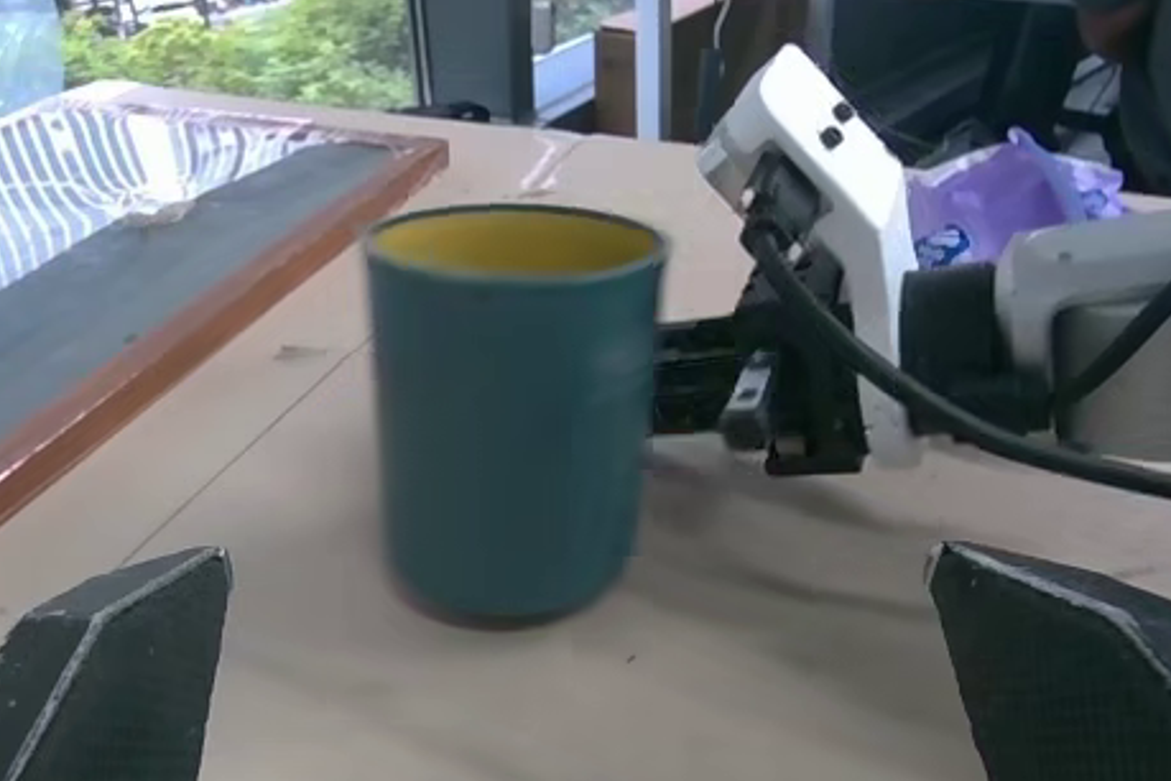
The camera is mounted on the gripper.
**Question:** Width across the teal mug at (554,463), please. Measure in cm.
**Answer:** roughly 6.8 centimeters

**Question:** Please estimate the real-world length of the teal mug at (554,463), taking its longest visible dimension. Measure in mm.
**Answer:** roughly 109 millimeters

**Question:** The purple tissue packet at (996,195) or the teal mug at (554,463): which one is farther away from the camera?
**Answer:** the purple tissue packet

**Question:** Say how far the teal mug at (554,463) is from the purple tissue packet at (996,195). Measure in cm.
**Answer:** roughly 22.6 centimeters

